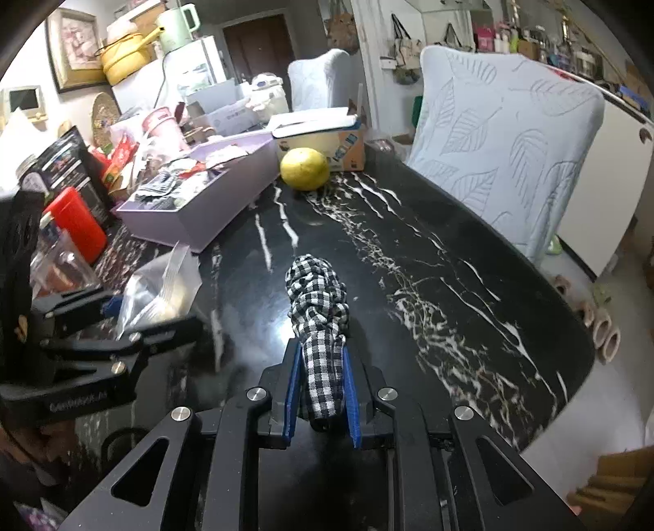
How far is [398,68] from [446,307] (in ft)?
6.981

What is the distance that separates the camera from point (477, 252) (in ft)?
0.608

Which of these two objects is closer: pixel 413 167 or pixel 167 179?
pixel 167 179

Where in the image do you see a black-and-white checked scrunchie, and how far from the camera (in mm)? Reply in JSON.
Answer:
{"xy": [317, 306], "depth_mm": 122}

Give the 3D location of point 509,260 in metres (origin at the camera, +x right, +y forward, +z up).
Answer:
(0.161, 0.173, 0.016)

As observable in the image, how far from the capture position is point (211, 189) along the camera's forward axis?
0.812 ft

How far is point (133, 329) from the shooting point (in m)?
0.110

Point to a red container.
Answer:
(76, 223)

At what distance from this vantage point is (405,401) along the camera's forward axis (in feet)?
0.238

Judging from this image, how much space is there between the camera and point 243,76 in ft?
8.674

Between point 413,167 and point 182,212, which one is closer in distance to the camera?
point 182,212

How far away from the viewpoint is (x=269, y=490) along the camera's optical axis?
0.101 metres

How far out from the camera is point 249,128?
2.187ft

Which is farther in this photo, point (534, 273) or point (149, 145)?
point (149, 145)

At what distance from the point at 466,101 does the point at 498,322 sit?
48.9cm

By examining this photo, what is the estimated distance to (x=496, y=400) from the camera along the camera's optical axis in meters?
0.109

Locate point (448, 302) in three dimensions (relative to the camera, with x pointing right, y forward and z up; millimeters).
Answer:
(89, 161, -17)

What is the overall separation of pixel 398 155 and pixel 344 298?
1.805m

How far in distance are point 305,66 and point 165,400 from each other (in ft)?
3.233
